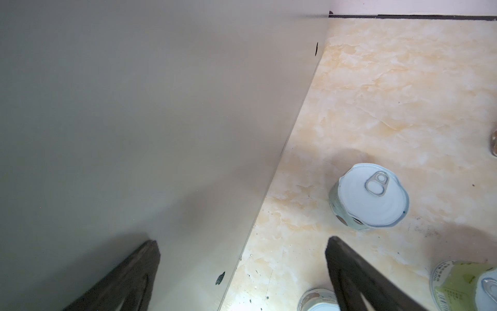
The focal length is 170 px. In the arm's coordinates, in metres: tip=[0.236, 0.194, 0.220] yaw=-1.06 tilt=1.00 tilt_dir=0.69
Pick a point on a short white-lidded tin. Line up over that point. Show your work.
Short white-lidded tin: at (368, 195)
Spot straight below the gripper: (277, 249)
Offset right in the picture ≈ 0.124 m
Offset up in the picture ≈ 0.054 m
Picture right, in the arm's axes = (cos(yaw), sin(yaw)) = (cos(-1.06), sin(-1.06)) = (0.489, -0.872)
Picture up, in the arm's axes = (-sin(yaw), cos(yaw)) = (0.872, 0.489)
Move = offset right · picture right + offset up · picture up = 0.124 · (0.489, -0.872) + 0.054 · (0.872, 0.489) = (0.108, -0.082) m
New position = tip + move = (0.236, 0.194) + (0.108, -0.082) = (0.344, 0.112) m
Length of the move = √(0.108² + (-0.082)²) = 0.136 m
Already lined up (within 0.02 m)? 0.136 ≥ 0.02, so no
